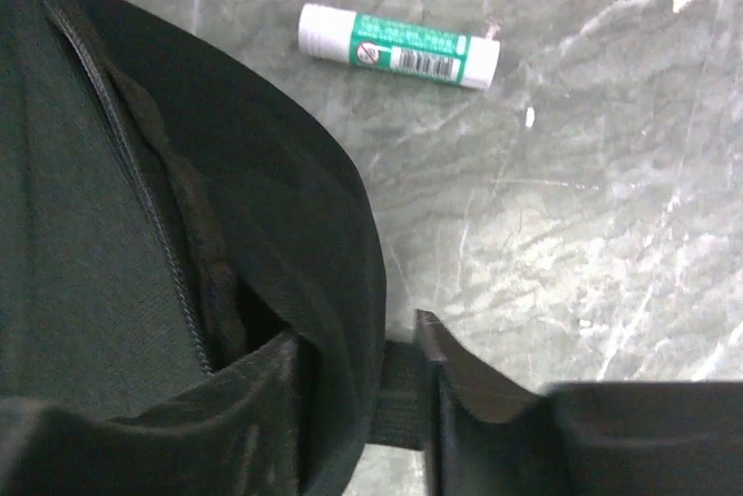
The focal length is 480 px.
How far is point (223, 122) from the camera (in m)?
0.178
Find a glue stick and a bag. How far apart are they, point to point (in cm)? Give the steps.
Glue stick: at (345, 36), depth: about 19.2 cm
Bag: at (148, 287), depth: about 18.3 cm
Difference across the image: about 12.4 cm
Depth difference = 19.2 - 18.3 = 0.9 cm
Distance = sqrt(difference across the image^2 + depth difference^2) = sqrt(12.4^2 + 0.9^2) = 12.4 cm
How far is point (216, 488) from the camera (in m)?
0.064
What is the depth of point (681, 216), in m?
0.219
